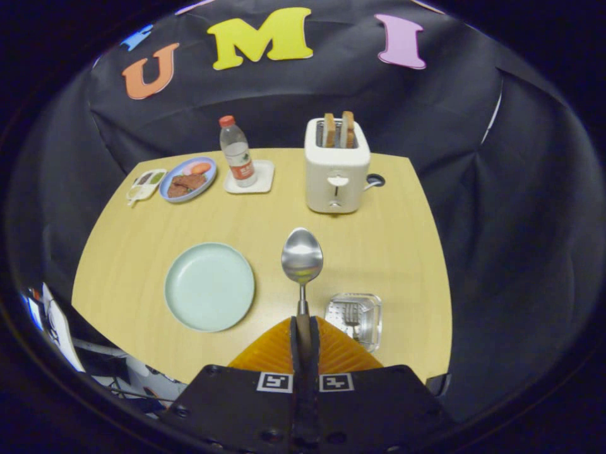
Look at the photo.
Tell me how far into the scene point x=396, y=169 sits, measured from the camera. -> ~58.9 cm.
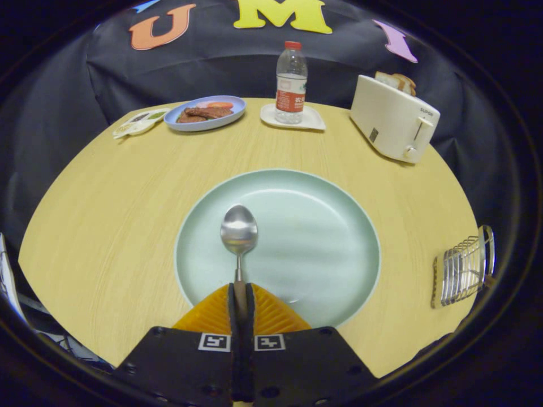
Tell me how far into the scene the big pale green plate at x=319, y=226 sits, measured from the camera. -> ~20.3 cm.
